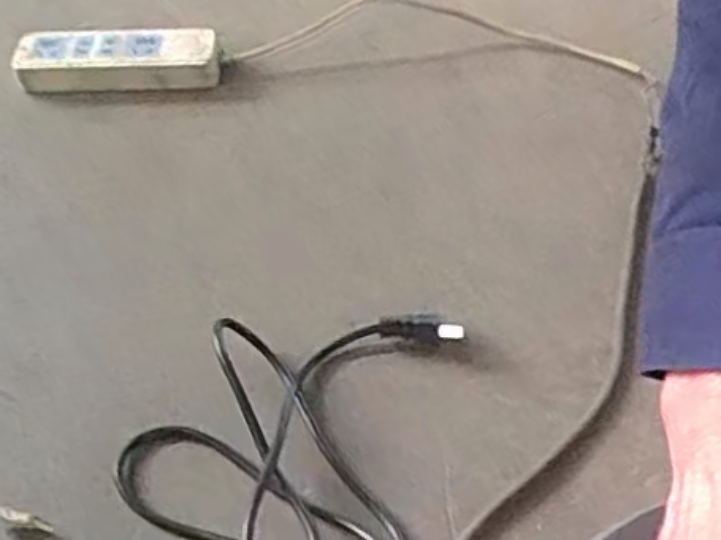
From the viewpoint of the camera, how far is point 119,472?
23.66 inches

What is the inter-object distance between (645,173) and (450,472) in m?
0.310

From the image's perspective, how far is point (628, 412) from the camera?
597mm

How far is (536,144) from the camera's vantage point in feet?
2.555

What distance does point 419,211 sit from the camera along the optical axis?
732 millimetres

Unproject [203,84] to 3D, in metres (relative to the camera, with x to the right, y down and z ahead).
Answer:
(-0.142, -0.168, 0.844)

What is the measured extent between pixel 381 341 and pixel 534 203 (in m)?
0.184

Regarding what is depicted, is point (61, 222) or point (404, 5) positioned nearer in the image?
point (61, 222)

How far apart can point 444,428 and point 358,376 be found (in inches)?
2.74

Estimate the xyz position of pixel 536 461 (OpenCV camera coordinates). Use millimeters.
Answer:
(111, 121, 583)

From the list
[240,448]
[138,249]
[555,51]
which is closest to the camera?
[240,448]

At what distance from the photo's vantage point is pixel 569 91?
818 mm

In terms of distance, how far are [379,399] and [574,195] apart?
0.244 meters

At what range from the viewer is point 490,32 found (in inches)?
33.83

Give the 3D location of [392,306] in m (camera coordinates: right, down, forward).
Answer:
(0.023, 0.026, 0.665)

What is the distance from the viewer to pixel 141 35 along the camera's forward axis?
85.0cm

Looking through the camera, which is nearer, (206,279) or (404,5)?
(206,279)

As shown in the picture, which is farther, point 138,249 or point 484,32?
point 484,32

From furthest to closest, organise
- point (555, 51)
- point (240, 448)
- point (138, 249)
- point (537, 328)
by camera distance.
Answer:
point (555, 51) → point (138, 249) → point (537, 328) → point (240, 448)

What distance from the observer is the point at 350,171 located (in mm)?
760

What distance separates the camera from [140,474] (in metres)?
0.600

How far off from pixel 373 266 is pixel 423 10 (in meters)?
0.291

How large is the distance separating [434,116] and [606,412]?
0.317 metres
